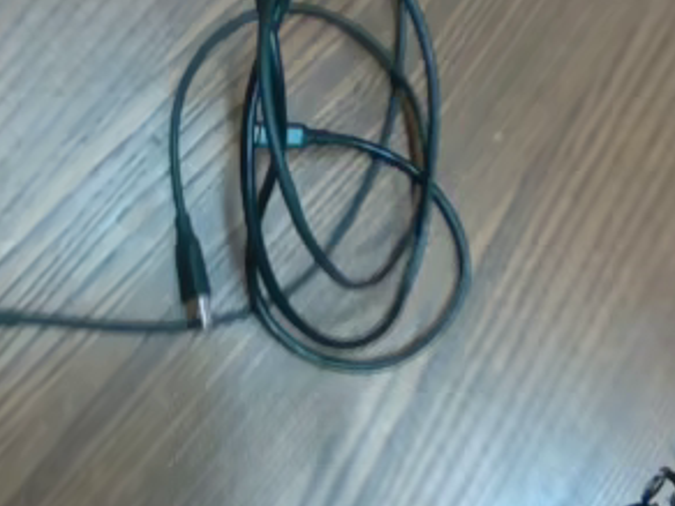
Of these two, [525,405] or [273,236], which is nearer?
[273,236]

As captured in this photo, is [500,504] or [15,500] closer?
[15,500]

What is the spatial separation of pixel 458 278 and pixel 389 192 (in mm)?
52

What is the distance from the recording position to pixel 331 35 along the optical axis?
0.348 m

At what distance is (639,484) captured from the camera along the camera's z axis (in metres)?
0.374

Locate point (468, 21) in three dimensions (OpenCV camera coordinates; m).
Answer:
(0.064, -0.114, 0.366)

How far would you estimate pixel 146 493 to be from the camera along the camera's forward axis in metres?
0.315

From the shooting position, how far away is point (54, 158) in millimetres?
314

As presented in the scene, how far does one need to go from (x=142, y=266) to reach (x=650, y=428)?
257 mm

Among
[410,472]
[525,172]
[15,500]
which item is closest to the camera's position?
[15,500]

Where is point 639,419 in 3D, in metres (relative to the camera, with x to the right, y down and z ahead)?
(0.148, 0.081, 0.376)

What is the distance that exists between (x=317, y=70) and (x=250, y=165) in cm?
5.6

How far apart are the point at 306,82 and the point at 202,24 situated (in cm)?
5.3

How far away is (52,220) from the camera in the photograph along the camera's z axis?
312 millimetres

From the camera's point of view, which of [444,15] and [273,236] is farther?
[444,15]

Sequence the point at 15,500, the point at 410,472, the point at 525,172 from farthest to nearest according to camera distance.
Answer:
the point at 525,172
the point at 410,472
the point at 15,500

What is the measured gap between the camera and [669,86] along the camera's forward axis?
393mm

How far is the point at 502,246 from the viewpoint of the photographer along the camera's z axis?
1.191ft

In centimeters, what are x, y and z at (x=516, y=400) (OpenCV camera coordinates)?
(8.4, 6.9, 36.0)

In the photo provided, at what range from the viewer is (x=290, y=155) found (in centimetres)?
33.9

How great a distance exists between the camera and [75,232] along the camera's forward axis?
0.314m

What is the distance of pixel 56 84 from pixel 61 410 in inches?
5.39

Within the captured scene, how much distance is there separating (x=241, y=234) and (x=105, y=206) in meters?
0.059
